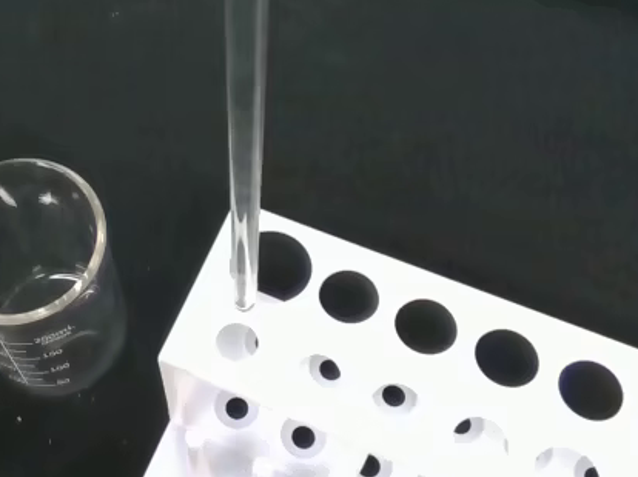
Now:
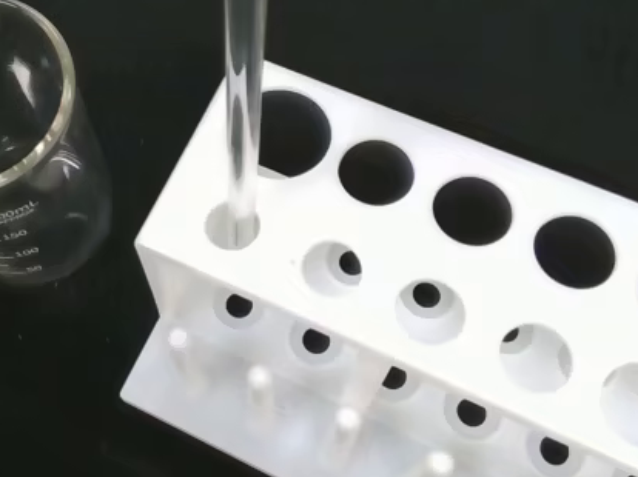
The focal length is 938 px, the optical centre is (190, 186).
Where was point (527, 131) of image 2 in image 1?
[469, 254]
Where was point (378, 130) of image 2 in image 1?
[349, 262]
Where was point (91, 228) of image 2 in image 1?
[107, 347]
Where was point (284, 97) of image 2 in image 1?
[276, 237]
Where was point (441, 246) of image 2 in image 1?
[402, 355]
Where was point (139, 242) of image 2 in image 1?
[160, 358]
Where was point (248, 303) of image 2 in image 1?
[245, 406]
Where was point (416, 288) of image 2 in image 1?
[385, 390]
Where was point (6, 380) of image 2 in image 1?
out of view
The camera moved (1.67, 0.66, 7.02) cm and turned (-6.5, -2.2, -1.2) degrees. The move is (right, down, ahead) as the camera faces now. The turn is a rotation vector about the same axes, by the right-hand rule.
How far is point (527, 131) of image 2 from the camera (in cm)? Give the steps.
Same point in image 1: (469, 254)
Lens distortion: small
Without the rotation = (469, 254) rotated by (6.5, 2.2, 1.2) degrees = (508, 154)
Parallax in y = 154 - 131 = 23 px
Pixels from centre = 154 - 186 = -32 px
Depth = (focal length × move down - pixels from centre × move ahead) / parallax = (938 × 0.66 - (-32) × 7.02) / 23 = (619.08 - (-224.64)) / 23 = 843.72 / 23 = 36.7 cm
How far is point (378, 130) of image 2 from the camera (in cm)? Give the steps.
Same point in image 1: (349, 262)
Lens distortion: small
Without the rotation = (349, 262) rotated by (6.5, 2.2, 1.2) degrees = (385, 159)
Parallax in y = 159 - 130 = 29 px
Pixels from centre = 159 - 186 = -27 px
Depth = (focal length × move down - pixels from centre × move ahead) / parallax = (938 × 0.66 - (-27) × 7.02) / 29 = (619.08 - (-189.54)) / 29 = 808.62 / 29 = 27.9 cm
